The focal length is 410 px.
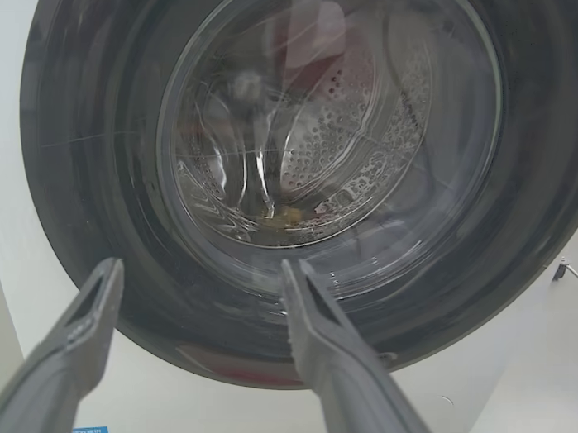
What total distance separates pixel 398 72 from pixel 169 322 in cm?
30.7

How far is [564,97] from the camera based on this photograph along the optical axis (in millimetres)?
384

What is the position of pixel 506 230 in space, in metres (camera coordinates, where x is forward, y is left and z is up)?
(0.439, -0.208, -0.016)

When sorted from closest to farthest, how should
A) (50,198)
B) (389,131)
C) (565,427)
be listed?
1. (50,198)
2. (389,131)
3. (565,427)

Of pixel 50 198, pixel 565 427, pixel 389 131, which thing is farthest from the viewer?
pixel 565 427

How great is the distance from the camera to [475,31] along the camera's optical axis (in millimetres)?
353

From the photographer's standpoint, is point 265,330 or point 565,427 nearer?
point 265,330

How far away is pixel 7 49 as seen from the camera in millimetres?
271

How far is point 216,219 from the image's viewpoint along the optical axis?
40.1 cm

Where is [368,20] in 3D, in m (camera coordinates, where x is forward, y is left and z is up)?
(0.345, -0.059, 0.151)

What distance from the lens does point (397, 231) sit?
0.462 m

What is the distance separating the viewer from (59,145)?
289mm

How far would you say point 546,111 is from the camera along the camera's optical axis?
0.390 metres

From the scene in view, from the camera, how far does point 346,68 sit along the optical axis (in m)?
0.372

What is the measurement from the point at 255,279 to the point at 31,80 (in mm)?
271

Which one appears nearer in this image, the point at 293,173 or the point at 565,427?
the point at 293,173

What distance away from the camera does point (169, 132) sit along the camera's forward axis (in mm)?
331

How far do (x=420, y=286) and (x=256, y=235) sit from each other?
18.0cm

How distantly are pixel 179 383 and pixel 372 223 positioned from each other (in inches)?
11.30

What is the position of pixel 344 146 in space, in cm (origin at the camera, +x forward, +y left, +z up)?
(41.7, -5.1, 6.6)

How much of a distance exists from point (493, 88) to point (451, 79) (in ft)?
0.112

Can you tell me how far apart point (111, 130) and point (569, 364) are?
1107 mm
